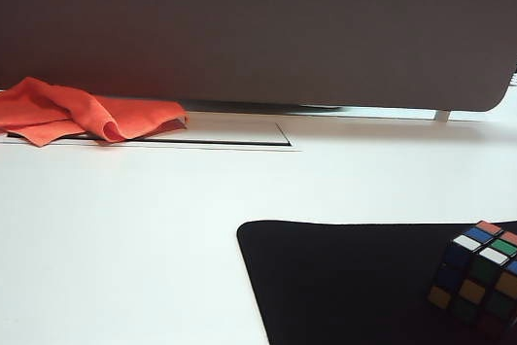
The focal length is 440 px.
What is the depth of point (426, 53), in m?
0.706
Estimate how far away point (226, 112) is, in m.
0.728
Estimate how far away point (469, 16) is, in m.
0.681
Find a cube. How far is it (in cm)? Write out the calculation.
Position in the image: (483, 276)
Opposite edges: (464, 323), (510, 233)
Size in the image = √((510 - 464)² + (323 - 233)²) = 101 px
True size ≈ 7.7 cm
Depth = focal length × true size / size in the image = 440 × 7.7 / 101 = 33.5 cm
